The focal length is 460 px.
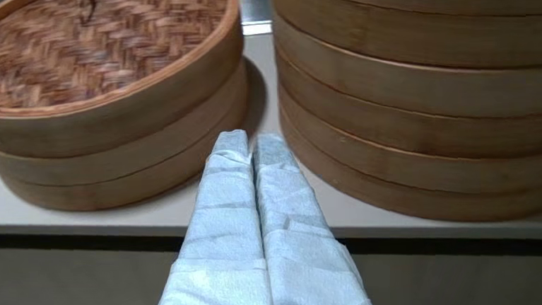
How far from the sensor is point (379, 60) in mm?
279

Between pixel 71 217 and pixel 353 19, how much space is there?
270 millimetres

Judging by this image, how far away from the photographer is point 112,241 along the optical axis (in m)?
0.39

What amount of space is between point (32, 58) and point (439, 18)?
1.012 feet

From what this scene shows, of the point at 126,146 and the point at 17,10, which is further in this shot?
the point at 17,10

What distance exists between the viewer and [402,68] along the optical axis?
275 mm

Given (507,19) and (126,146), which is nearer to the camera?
(507,19)

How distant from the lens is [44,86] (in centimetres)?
34.1

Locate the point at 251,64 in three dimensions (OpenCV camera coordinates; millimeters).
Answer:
(-22, -94, 497)

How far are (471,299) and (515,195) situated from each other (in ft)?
0.40

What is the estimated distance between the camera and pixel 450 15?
24.7cm

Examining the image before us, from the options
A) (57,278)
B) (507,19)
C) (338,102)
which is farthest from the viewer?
(57,278)

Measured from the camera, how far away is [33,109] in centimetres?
31.0

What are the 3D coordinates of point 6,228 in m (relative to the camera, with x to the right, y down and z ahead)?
(-0.231, 0.066, 0.374)

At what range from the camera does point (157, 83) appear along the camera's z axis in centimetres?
31.8

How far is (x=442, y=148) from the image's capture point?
306 mm

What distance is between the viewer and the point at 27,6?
0.45m

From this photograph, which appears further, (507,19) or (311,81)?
(311,81)

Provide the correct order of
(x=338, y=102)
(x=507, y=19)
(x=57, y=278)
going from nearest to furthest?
(x=507, y=19) < (x=338, y=102) < (x=57, y=278)

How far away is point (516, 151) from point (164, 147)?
23.5cm

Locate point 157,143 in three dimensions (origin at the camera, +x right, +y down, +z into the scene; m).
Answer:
(-0.087, -0.007, 0.344)

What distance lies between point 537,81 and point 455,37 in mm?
50

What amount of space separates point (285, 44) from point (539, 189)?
7.62 inches
